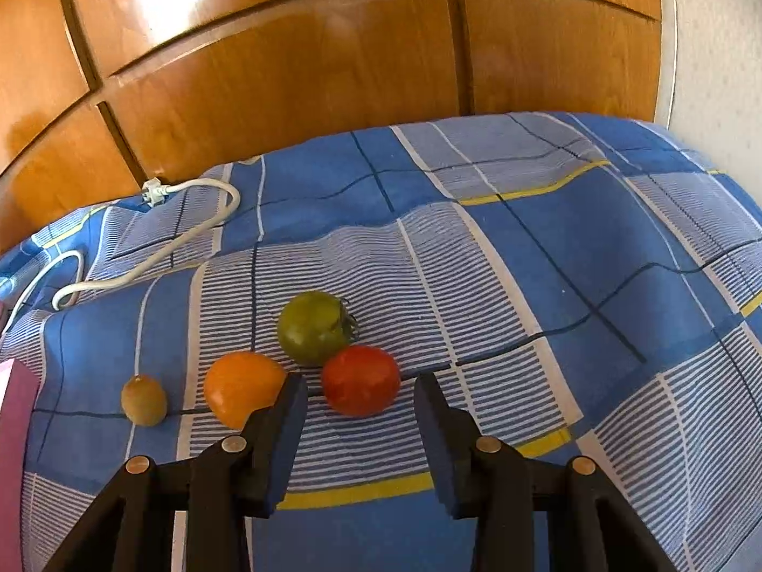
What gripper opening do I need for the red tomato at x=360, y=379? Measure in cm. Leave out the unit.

3.1

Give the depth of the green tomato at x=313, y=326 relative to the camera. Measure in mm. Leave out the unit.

137

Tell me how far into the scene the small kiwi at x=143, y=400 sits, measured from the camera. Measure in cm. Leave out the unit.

13.3

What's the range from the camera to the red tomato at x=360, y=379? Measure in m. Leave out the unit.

0.121

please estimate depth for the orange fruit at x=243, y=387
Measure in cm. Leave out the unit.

12.1

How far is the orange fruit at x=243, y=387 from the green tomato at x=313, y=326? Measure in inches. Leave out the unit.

1.5

